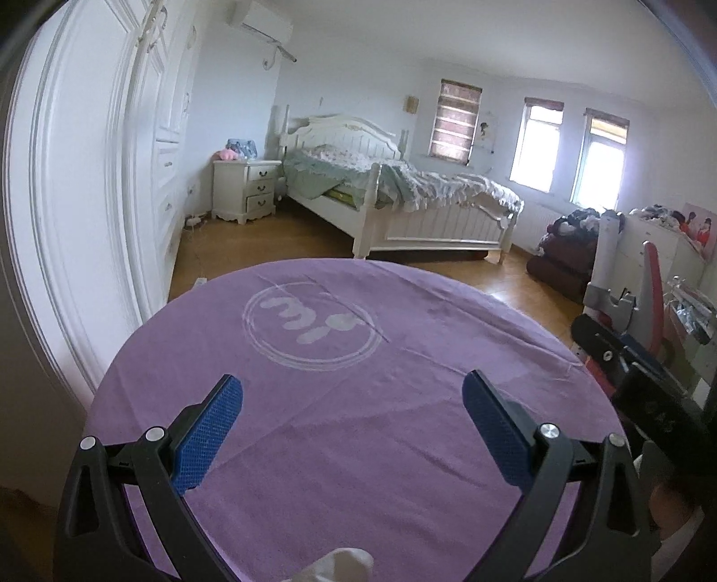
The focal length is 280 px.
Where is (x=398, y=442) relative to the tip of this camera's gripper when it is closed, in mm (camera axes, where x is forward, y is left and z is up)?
(55, -33, -70)

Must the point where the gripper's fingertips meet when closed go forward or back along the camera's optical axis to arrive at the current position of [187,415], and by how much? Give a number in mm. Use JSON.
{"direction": "back", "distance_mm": 52}

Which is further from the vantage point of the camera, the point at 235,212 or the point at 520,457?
the point at 235,212

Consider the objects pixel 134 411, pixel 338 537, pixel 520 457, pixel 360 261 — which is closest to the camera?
pixel 520 457

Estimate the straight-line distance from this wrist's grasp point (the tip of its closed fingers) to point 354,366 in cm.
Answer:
12.2

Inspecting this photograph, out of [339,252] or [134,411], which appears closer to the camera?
[134,411]

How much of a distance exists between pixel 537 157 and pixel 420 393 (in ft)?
12.956

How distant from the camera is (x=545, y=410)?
22.2 centimetres

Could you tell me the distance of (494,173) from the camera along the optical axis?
3322mm

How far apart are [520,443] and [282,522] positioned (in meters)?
0.137

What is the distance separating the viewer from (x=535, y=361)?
293 millimetres

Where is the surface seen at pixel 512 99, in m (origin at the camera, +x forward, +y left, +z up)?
(2.722, -2.294, 2.901)

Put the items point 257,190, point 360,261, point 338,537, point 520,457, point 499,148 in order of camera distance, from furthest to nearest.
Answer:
1. point 499,148
2. point 257,190
3. point 360,261
4. point 338,537
5. point 520,457

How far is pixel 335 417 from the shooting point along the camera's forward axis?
19.7 cm

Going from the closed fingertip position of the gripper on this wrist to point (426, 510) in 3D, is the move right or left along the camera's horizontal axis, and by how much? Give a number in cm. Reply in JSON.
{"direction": "right", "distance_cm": 4.7}

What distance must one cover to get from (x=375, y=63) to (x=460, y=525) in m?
4.838

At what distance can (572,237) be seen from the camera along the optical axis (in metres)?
2.047

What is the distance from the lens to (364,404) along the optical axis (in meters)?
0.213

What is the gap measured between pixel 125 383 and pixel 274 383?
0.136m

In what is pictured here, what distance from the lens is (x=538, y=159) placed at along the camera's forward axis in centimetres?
270.4

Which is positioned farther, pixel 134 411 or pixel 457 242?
pixel 457 242

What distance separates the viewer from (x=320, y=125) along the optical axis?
10.322ft

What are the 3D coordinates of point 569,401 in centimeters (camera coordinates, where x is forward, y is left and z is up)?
(23.3, -24.9, -11.7)

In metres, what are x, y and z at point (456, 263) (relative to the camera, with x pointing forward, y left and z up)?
(2.383, -0.931, 0.340)

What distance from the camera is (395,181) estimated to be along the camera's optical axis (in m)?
1.759

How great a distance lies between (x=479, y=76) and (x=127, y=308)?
5111mm

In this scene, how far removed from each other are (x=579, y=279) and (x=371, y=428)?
9.275 feet
